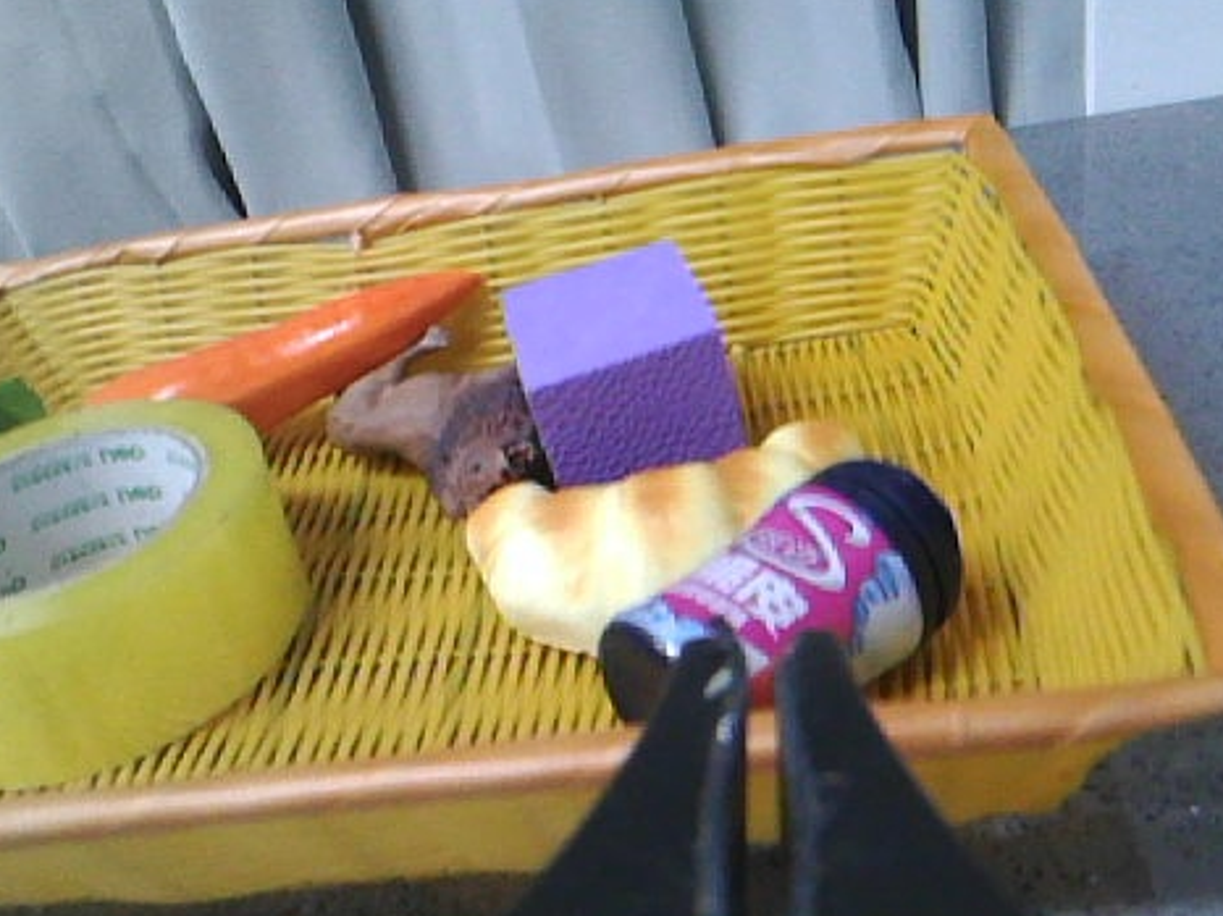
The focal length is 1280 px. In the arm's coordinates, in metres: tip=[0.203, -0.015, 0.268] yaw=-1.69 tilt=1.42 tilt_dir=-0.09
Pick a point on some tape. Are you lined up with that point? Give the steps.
Tape: at (98, 581)
Where the gripper would land if lowered vertically: below the picture
Gap right in the picture ≈ -0.178 m
Gap up in the picture ≈ 0.175 m
Picture right, in the arm's axes = (cos(yaw), sin(yaw)) = (cos(-1.69), sin(-1.69)) = (-0.119, -0.993)
Picture up, in the arm's axes = (-sin(yaw), cos(yaw)) = (0.993, -0.119)
Move = gap right * picture right + gap up * picture up = -0.178 * (-0.119, -0.993) + 0.175 * (0.993, -0.119) = (0.195, 0.156) m
Target = tip + move = (0.203, -0.015) + (0.195, 0.156) = (0.398, 0.141) m
Distance to move = sqrt(0.195^2 + 0.156^2) = 0.250 m
Lined up (within 0.02 m)? 0.250 >= 0.02, so no
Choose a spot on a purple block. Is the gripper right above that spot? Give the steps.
Purple block: at (623, 366)
Where the gripper would land if lowered vertically: below the picture
Gap right in the picture ≈ -0.046 m
Gap up in the picture ≈ 0.233 m
Picture right, in the arm's axes = (cos(yaw), sin(yaw)) = (cos(-1.69), sin(-1.69)) = (-0.119, -0.993)
Picture up, in the arm's axes = (-sin(yaw), cos(yaw)) = (0.993, -0.119)
Move = gap right * picture right + gap up * picture up = -0.046 * (-0.119, -0.993) + 0.233 * (0.993, -0.119) = (0.237, 0.018) m
Target = tip + move = (0.203, -0.015) + (0.237, 0.018) = (0.440, 0.003) m
Distance to move = sqrt(0.237^2 + 0.018^2) = 0.238 m
Lined up (within 0.02 m)? 0.238 >= 0.02, so no
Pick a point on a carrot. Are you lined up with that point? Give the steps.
Carrot: at (269, 371)
Where the gripper would land if lowered vertically: below the picture
Gap right in the picture ≈ -0.177 m
Gap up in the picture ≈ 0.301 m
Picture right, in the arm's axes = (cos(yaw), sin(yaw)) = (cos(-1.69), sin(-1.69)) = (-0.119, -0.993)
Picture up, in the arm's axes = (-sin(yaw), cos(yaw)) = (0.993, -0.119)
Move = gap right * picture right + gap up * picture up = -0.177 * (-0.119, -0.993) + 0.301 * (0.993, -0.119) = (0.320, 0.140) m
Target = tip + move = (0.203, -0.015) + (0.320, 0.140) = (0.523, 0.125) m
Distance to move = sqrt(0.320^2 + 0.140^2) = 0.349 m
Lined up (within 0.02 m)? 0.349 >= 0.02, so no
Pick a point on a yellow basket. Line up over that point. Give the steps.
Yellow basket: at (904, 292)
Where the gripper would land if lowered vertically: below the picture
Gap right in the picture ≈ 0.042 m
Gap up in the picture ≈ 0.324 m
Picture right, in the arm's axes = (cos(yaw), sin(yaw)) = (cos(-1.69), sin(-1.69)) = (-0.119, -0.993)
Picture up, in the arm's axes = (-sin(yaw), cos(yaw)) = (0.993, -0.119)
Move = gap right * picture right + gap up * picture up = 0.042 * (-0.119, -0.993) + 0.324 * (0.993, -0.119) = (0.317, -0.080) m
Target = tip + move = (0.203, -0.015) + (0.317, -0.080) = (0.520, -0.095) m
Distance to move = sqrt(0.317^2 + (-0.080)^2) = 0.327 m
Lined up already (within 0.02 m)? 0.327 >= 0.02, so no
